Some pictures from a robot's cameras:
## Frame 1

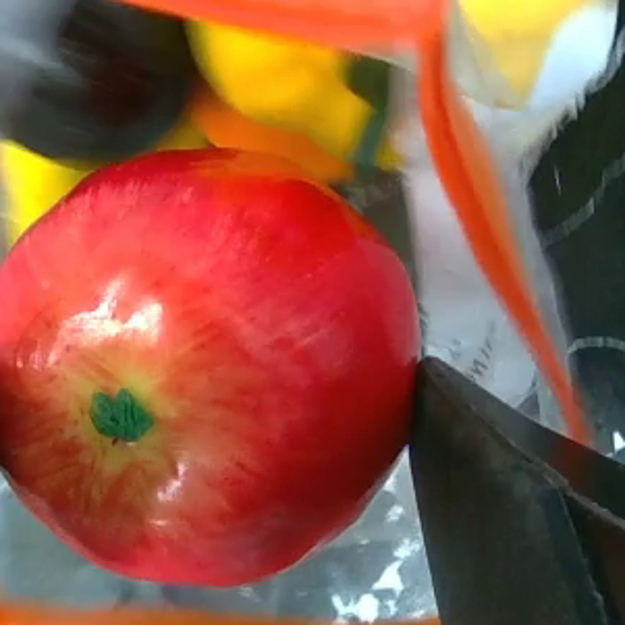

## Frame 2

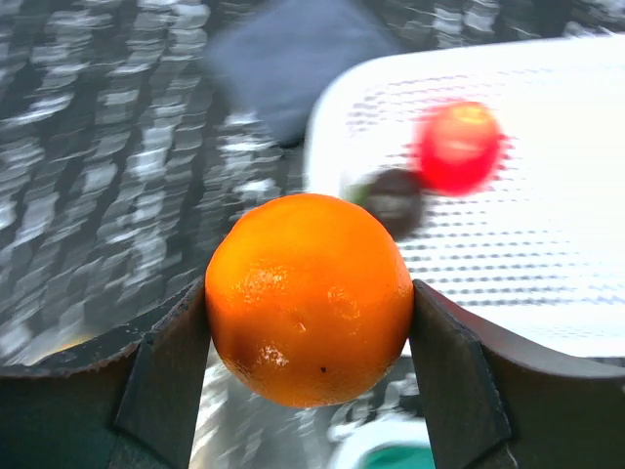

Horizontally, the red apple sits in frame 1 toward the left.
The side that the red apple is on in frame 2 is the right.
